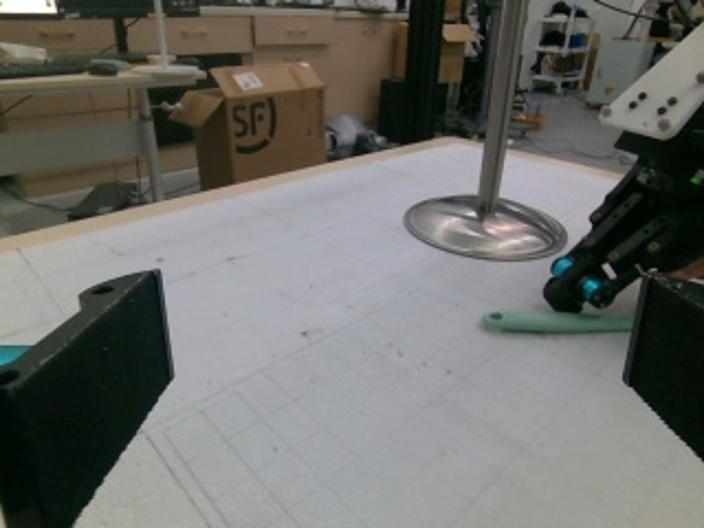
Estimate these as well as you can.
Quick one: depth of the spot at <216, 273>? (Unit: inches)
Approx. 14.3 in.
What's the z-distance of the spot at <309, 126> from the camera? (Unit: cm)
Approx. 192.4 cm.
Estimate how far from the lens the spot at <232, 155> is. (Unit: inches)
Approx. 67.9 in.
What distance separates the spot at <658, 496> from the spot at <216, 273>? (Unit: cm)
Approx. 29.8 cm.
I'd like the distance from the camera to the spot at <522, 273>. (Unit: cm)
Approx. 37.6 cm.
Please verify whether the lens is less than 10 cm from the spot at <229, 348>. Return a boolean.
False
